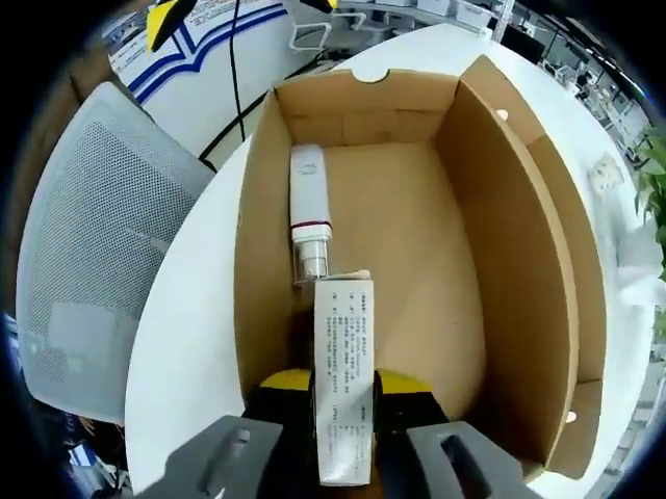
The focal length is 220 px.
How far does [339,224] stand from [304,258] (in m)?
0.05

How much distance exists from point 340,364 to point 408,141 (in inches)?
8.07

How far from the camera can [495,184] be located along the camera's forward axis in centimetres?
11.8

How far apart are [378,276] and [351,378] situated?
8.7cm

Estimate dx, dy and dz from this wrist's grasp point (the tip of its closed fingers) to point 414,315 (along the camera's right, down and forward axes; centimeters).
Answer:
(4.1, -2.1, 2.7)

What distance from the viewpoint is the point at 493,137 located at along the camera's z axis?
104 mm

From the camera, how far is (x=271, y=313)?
10.8 cm

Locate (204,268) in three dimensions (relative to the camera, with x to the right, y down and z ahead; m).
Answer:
(-0.130, 0.000, 0.174)

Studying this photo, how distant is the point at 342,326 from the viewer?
99 millimetres

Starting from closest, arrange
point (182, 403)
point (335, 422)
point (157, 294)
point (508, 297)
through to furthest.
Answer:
1. point (335, 422)
2. point (508, 297)
3. point (182, 403)
4. point (157, 294)

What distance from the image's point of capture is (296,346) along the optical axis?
0.472 ft

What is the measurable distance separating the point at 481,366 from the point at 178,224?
0.38 metres

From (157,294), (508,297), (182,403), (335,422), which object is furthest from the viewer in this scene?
(157,294)

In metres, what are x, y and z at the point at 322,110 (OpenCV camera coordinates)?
(-0.018, -0.129, 0.145)

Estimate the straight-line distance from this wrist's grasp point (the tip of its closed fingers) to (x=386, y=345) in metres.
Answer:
0.03

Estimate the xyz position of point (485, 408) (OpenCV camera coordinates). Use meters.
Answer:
(0.118, 0.117, 0.128)

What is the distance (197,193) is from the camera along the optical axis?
9.08 inches

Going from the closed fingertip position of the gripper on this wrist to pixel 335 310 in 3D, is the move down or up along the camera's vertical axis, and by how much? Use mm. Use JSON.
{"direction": "up", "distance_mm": 36}

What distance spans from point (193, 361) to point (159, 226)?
0.617ft

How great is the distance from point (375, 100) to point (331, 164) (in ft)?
0.24

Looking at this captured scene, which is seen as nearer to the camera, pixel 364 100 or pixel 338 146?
pixel 364 100

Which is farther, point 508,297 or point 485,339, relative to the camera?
point 485,339

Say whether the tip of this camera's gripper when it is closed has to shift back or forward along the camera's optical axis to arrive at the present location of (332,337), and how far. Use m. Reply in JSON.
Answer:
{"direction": "back", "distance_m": 0.031}

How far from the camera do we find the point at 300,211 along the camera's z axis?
14.7 centimetres

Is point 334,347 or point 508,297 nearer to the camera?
point 334,347

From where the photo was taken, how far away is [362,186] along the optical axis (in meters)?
0.18

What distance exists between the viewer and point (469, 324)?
0.15 m
